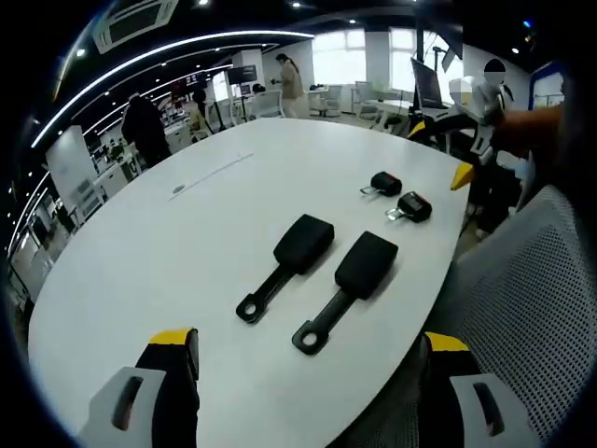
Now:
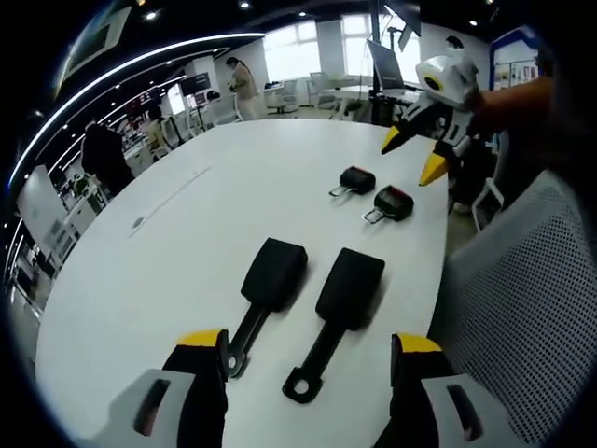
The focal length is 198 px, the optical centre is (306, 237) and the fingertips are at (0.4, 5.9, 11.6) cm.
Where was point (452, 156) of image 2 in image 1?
[478, 164]
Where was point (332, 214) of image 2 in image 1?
[360, 207]
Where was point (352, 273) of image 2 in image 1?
[370, 249]
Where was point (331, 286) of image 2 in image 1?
[352, 257]
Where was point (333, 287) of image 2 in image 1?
[353, 258]
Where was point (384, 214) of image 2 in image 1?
[405, 214]
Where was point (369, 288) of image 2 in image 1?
[383, 264]
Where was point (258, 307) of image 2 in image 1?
[285, 268]
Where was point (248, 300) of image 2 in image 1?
[277, 260]
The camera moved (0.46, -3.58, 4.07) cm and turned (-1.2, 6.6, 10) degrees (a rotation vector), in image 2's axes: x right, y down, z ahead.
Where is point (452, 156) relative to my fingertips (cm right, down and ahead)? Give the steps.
In image 1: (478, 164)
Lens distortion: too large to triangulate
Depth by eye: about 17.5 cm
Right of the camera: about 17.6 cm
Down from the camera: about -9.7 cm
From the fingertips = (right, down, depth) - fingertips = (17.6, -9.7, 17.5) - (0.4, 5.9, 11.6) = (17.2, -15.6, 5.9) cm
Between the fingers? no
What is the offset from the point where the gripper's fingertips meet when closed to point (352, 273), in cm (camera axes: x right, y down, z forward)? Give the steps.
In image 1: (370, 249)
Lens distortion: small
Corrected for the turn = (370, 249) rotated by (1.2, -6.6, -10) degrees = (346, 236)
Shift in y = 236 - 273 = -37 px
Pixels from centre = 236 - 237 = -1 px
Depth = (focal length * move down - pixels from centre * move ahead) / shift = (198 * (-3.58) - (-1) * 4.07) / (-37) = (-708.84 - (-4.07)) / (-37) = -704.77 / (-37) = 19.0 cm
Right of the camera = (x - centre x) * depth / focal length = (352 - 306) * 19.0 / 198 = 4.4 cm
Down from the camera = (y - centre y) * depth / focal length = (273 - 237) * 19.0 / 198 = 3.5 cm
From the fingertips = (right, down, depth) - fingertips = (4.4, 3.5, 19.0) - (0.4, 5.9, 11.6) = (4.0, -2.4, 7.4) cm
Between the fingers? no
